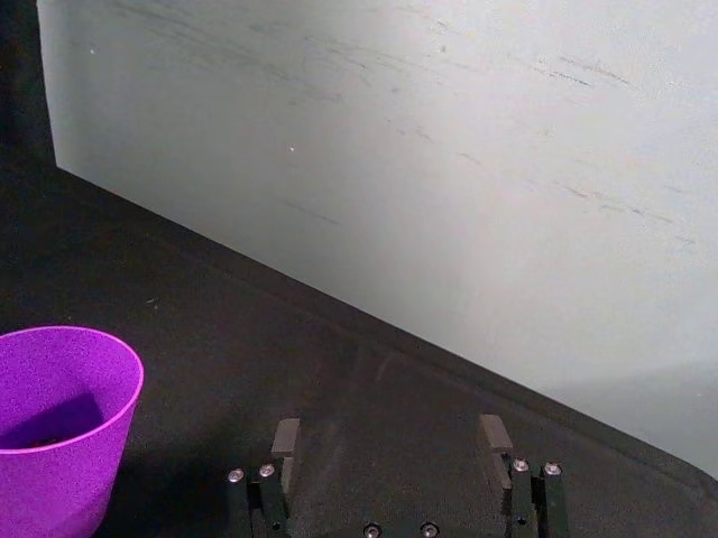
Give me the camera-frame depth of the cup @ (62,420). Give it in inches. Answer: approx. 8.2in
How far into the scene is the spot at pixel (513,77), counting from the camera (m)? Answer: approx. 0.581m
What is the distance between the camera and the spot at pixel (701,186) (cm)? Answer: approx. 55.6cm
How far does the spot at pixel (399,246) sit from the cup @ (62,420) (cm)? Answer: approx. 56.1cm
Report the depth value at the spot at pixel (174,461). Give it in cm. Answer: approx. 25.8cm
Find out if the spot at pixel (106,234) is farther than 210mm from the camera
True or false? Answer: true
